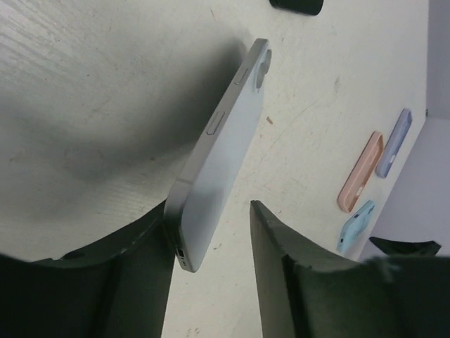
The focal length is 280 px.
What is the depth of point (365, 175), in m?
0.529
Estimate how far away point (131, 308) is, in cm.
7.7
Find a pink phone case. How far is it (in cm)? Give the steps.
Position in the image: (364, 167)
Opposite edges: (342, 209), (382, 134)
Size in the image = sqrt((382 - 342)^2 + (209 - 134)^2) = 85 px
Actual size ≈ 16.0 cm
Distance from the camera = focal length * actual size / size in the image = 280 * 16.0 / 85 = 52.7 cm
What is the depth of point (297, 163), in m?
0.324
